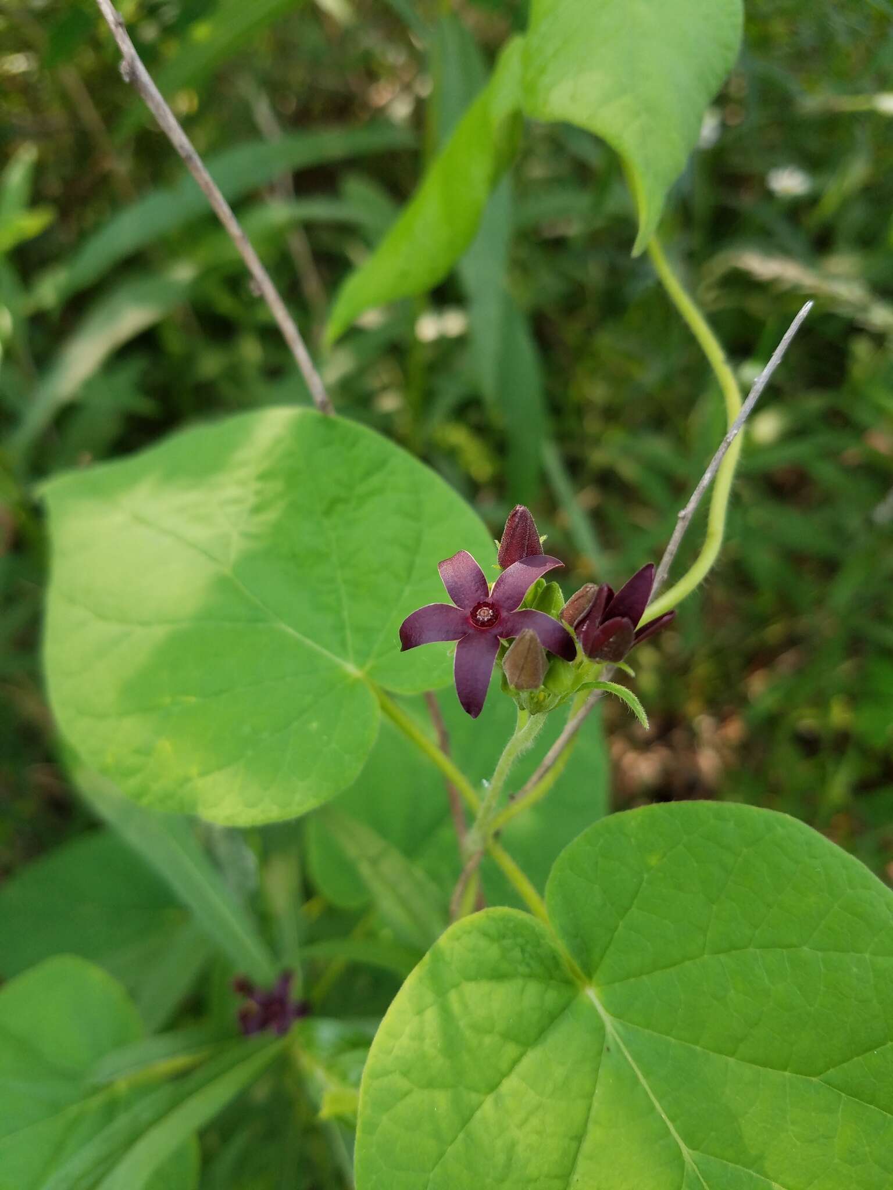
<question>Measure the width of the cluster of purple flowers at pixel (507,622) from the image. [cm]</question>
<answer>approximately 3.3 centimetres</answer>
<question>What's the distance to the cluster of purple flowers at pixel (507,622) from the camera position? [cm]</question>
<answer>approximately 14.9 centimetres</answer>
